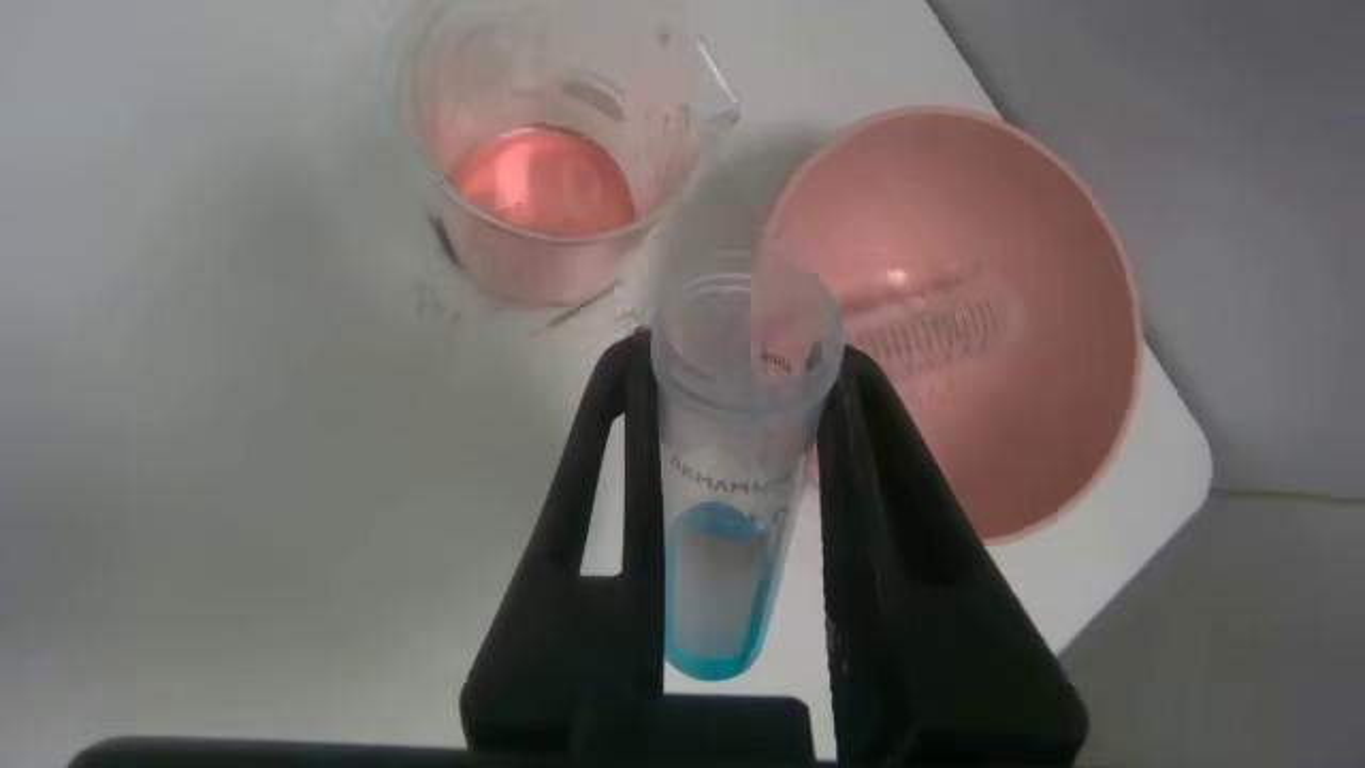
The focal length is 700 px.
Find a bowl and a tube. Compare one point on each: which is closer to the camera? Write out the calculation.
Bowl: at (992, 321), depth ~ 28.6 cm
Tube: at (726, 513), depth ~ 12.3 cm
Compare the depths: 12.3 < 28.6
Closer: tube
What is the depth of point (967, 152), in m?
0.251
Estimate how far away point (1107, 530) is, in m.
0.331
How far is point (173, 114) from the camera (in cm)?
24.5
